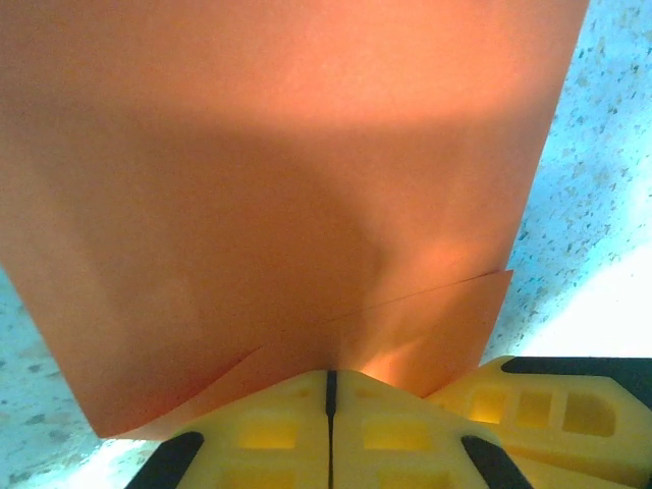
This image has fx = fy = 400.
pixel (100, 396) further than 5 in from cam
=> Nope.
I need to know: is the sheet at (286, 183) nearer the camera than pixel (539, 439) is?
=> Yep.
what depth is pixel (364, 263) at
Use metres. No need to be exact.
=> I'd estimate 0.08 m.
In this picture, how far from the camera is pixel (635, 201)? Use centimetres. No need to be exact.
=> Estimated at 13 cm.
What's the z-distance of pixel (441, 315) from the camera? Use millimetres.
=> I'd estimate 100 mm.
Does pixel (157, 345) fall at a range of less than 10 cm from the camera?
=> Yep.
